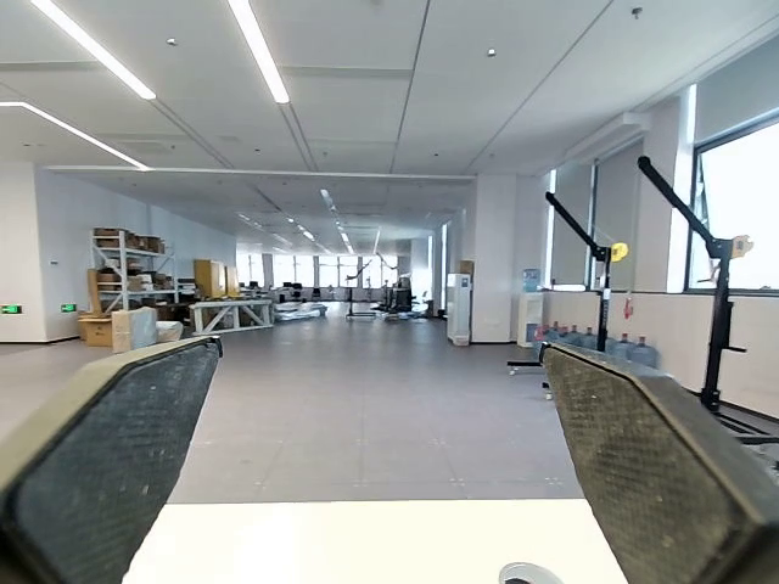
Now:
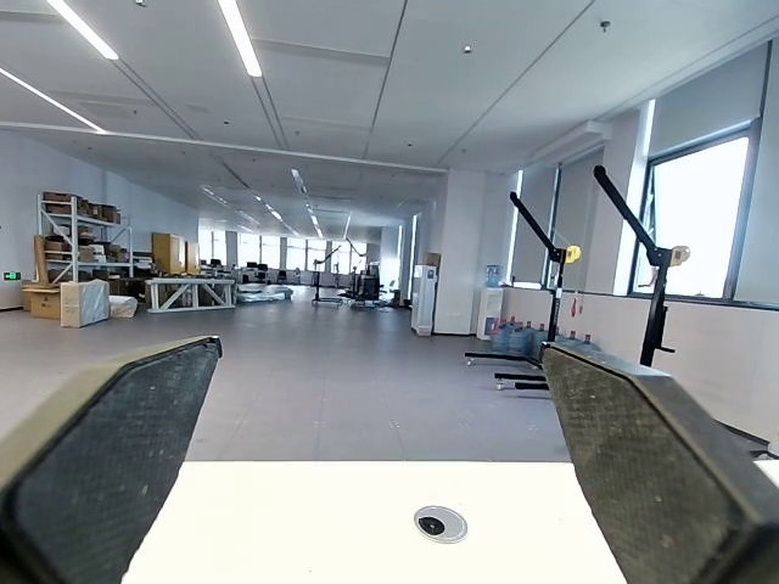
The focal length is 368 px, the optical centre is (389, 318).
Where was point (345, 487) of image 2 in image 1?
[406, 531]
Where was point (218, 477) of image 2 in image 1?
[265, 520]
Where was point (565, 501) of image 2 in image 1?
hidden
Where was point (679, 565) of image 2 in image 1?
on the gripper
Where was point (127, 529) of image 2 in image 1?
on the gripper
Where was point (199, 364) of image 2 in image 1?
on the gripper
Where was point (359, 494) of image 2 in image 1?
[424, 541]
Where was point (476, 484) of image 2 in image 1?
[560, 526]
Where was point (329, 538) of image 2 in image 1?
out of view
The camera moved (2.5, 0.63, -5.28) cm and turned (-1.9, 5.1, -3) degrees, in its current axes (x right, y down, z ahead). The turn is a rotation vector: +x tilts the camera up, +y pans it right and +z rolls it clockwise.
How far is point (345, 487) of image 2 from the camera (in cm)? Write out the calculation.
Match in image 1: (406, 531)
Lens distortion: small
With the camera's turn undone = (406, 531) rotated by (1.9, -5.1, 3) degrees = (363, 515)
Parallax in y = 515 − 487 = 28 px
Pixels from centre = 515 − 318 = 197 px
Depth = (focal length × move down − pixels from centre × move ahead) / parallax = (368 × 0.63 − 197 × (-5.28)) / 28 = (231.84 − (-1040.16)) / 28 = 1272 / 28 = 45.4 cm
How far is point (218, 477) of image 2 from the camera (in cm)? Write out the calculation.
Match in image 1: (265, 520)
Lens distortion: small
With the camera's turn undone = (265, 520) rotated by (1.9, -5.1, 3) degrees = (219, 504)
Parallax in y = 504 − 477 = 27 px
Pixels from centre = 504 − 318 = 186 px
Depth = (focal length × move down − pixels from centre × move ahead) / parallax = (368 × 0.63 − 186 × (-5.28)) / 27 = (231.84 − (-982.08)) / 27 = 1213.92 / 27 = 45.0 cm
